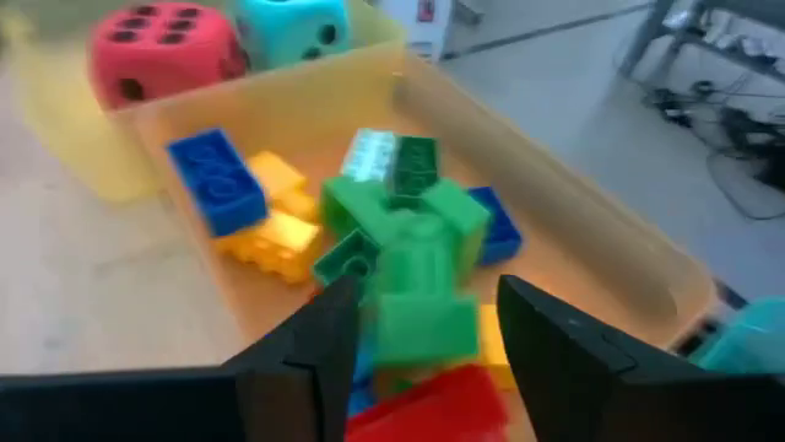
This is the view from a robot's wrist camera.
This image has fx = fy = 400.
Question: Which of the two, the green brick at (445, 200) or the cyan die at (292, 31), is farther from the gripper's fingertips right now?
Answer: cyan die

Question: Tell me the name of whichever is closer to the gripper's fingertips, the yellow tray at (82, 134) or the blue brick at (222, 184).
Answer: blue brick

Question: Determine whether the gripper fingers lie to the left or right of the red die at (164, 47) in image coordinates.
Answer: right

Question: Ignoring horizontal offset, is the green brick at (445, 200) down or up from the red die at (164, 47) in the frame?
Answer: down

